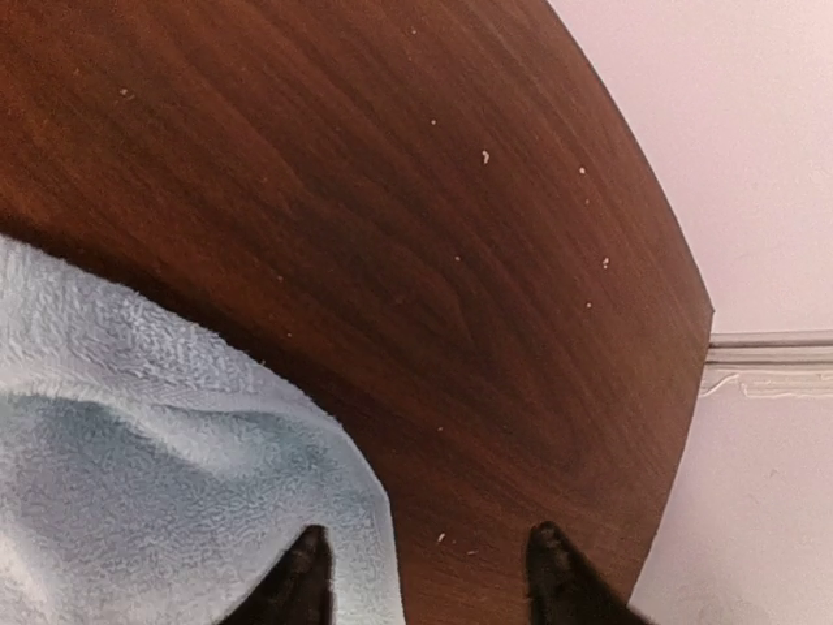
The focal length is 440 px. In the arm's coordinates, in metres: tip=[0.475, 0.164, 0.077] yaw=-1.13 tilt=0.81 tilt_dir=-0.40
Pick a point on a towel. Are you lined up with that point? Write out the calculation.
Towel: pixel (165, 465)
Spot straight below the gripper: (324, 487)
Gap right in the image ≈ -0.051 m
Gap up in the image ≈ 0.013 m
Image right, in the arm's axes = (cos(yaw), sin(yaw)) = (cos(-1.13), sin(-1.13)) = (0.427, -0.904)
Image up, in the arm's axes = (-sin(yaw), cos(yaw)) = (0.904, 0.427)
Move = gap right * image right + gap up * image up = -0.051 * (0.427, -0.904) + 0.013 * (0.904, 0.427) = (-0.010, 0.052) m
Goal = tip + move = (0.475, 0.164) + (-0.010, 0.052) = (0.465, 0.216) m
Distance to move = sqrt((-0.010)^2 + 0.052^2) = 0.053 m
Lined up (within 0.02 m)? 0.053 >= 0.02, so no
